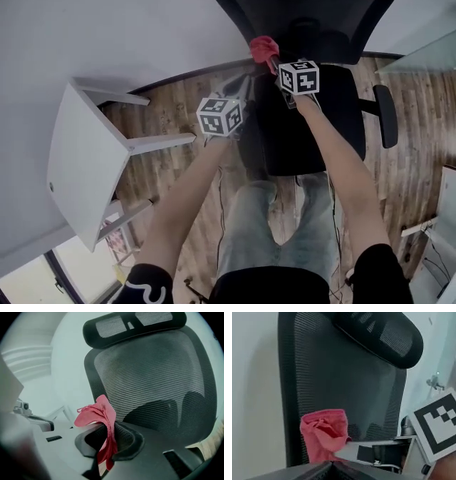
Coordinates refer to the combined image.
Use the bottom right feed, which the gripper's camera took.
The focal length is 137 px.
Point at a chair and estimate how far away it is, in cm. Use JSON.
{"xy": [331, 379], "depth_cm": 29.5}
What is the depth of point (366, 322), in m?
0.288
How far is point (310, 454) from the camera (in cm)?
20.5
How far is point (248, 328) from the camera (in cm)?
26.0
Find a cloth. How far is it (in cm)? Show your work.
Position in the image: (322, 432)
Endpoints: (303, 438), (347, 432)
Span in pixels = sqrt((347 - 303)^2 + (438 - 432)^2) = 44 px
Actual span ≈ 6.7 cm
Depth = focal length * actual span / span in pixels = 137 * 6.7 / 44 = 20.9 cm
